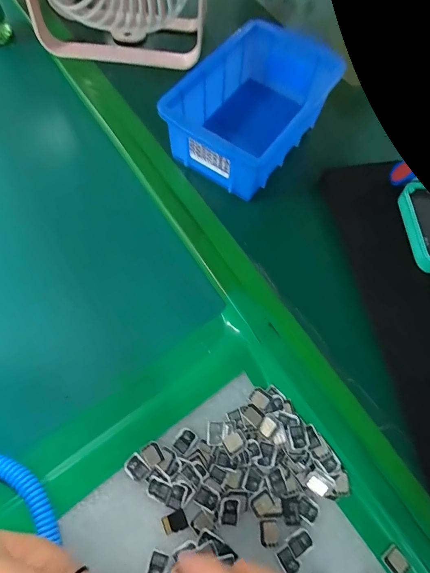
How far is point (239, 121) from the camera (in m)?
0.249
